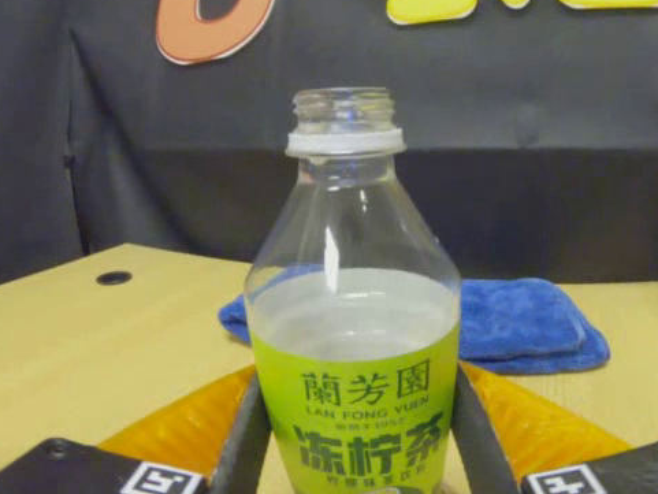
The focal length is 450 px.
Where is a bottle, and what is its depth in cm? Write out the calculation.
Position in the image: (354, 279)
Edge pixels: (247, 313), (458, 318)
Apparent span = √((458 - 247)² + (318 - 313)²) = 211 px
True span ≈ 5.7 cm
Distance = focal length × true span / apparent span = 450 × 5.7 / 211 = 12.2 cm
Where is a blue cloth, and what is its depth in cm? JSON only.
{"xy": [561, 348], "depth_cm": 31.0}
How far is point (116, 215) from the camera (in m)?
0.804
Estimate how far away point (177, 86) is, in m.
0.698
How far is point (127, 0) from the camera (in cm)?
72.8
